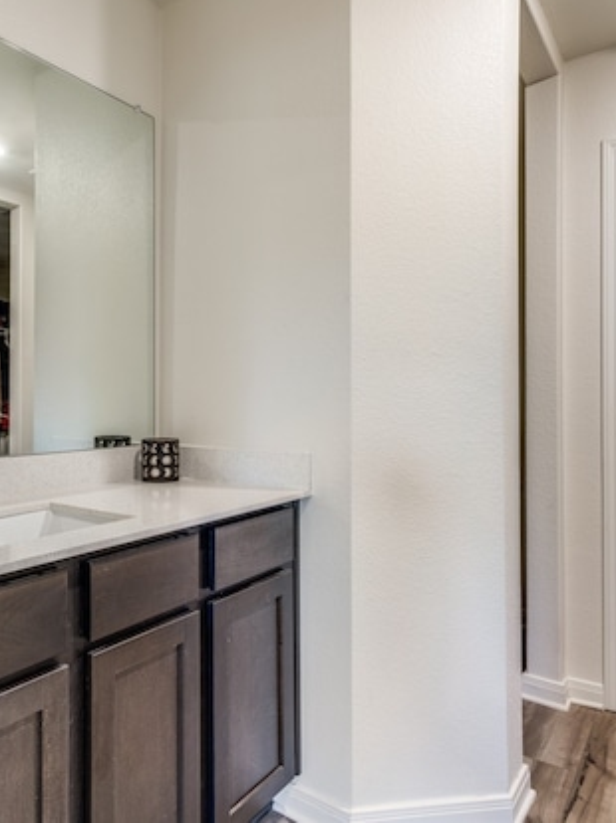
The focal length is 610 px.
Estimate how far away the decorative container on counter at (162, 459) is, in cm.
192.9
